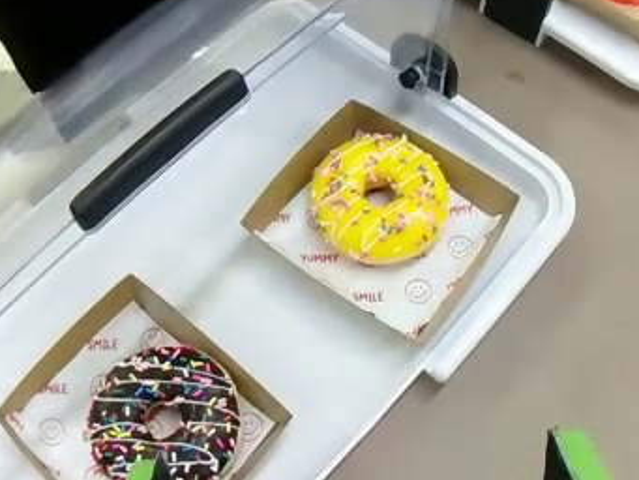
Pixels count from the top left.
Operator: Where along the depth axis is pixel [600, 250], counting from the camera in inches?
Robot: around 18.3 inches
Operator: Report the depth value at the donuts seen at [207, 449]. Use inches.
Robot: around 14.5 inches
Operator: Pixel [328, 315] — depth in inches?
Robot: around 17.4 inches
Operator: Who is nearer to the camera, pixel [531, 77] or pixel [44, 233]?
Robot: pixel [44, 233]
Operator: Give me the difference in range between pixel [589, 340] and pixel [6, 173], the first being farther. Use inches.
Robot: around 5.8 inches
Operator: Along the viewing direction, how far away is pixel [476, 458] in inches?
Robot: around 15.9 inches
